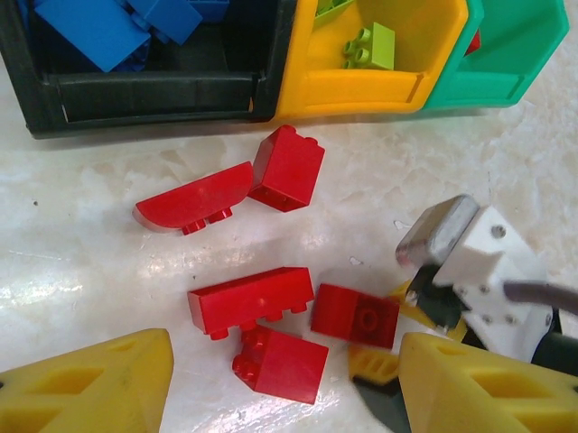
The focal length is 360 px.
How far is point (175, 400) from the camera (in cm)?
19.3
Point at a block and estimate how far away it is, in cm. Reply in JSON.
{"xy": [289, 167], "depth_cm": 20.5}
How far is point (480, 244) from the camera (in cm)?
14.1
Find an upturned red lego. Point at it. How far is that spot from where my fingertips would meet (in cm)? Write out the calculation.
Where the fingertips would meet: pixel (286, 349), depth ≈ 9.4 cm
Upturned red lego: pixel (355, 316), depth ≈ 22.0 cm
Ahead = object depth − fingertip depth = 22.0 − 9.4 = 12.6 cm
Right of the fingertips ≈ 4.4 cm
Down from the fingertips ≈ 2.6 cm
Distance = √(ahead² + right² + down²) = √(12.6² + 4.4² + 2.6²) = 13.6 cm
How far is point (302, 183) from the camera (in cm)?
20.8
